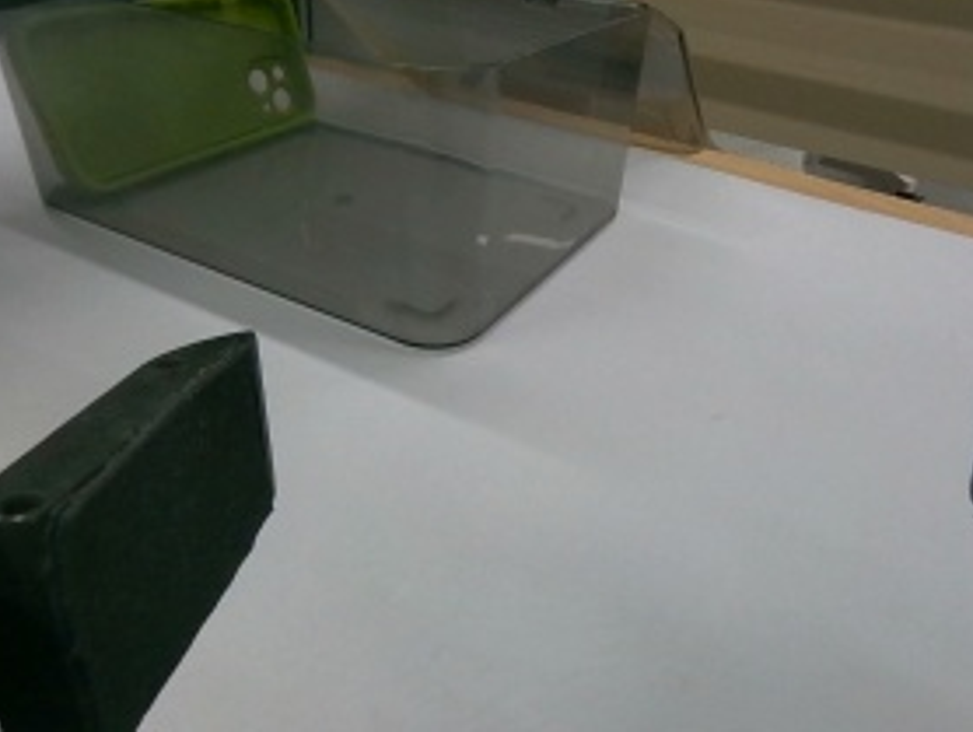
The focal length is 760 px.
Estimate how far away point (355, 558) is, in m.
0.189
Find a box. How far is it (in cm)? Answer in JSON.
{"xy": [330, 117], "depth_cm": 23.6}
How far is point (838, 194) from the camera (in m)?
0.457
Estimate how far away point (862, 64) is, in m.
1.328
